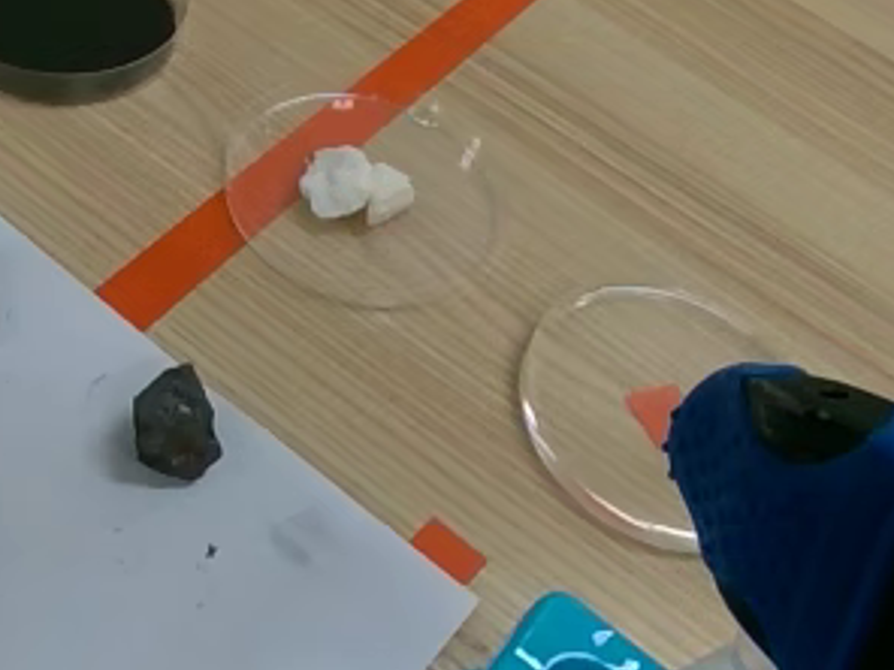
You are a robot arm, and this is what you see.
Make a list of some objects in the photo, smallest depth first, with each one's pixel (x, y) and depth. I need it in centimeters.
- dark grey rock: [173, 417], 30.7 cm
- red plastic object: [445, 547], 32.1 cm
- red plastic object: [653, 408], 35.9 cm
- clear petri dish: [602, 375], 36.3 cm
- white rock: [336, 182], 36.9 cm
- white rock: [391, 191], 37.2 cm
- clear petri dish: [451, 227], 38.6 cm

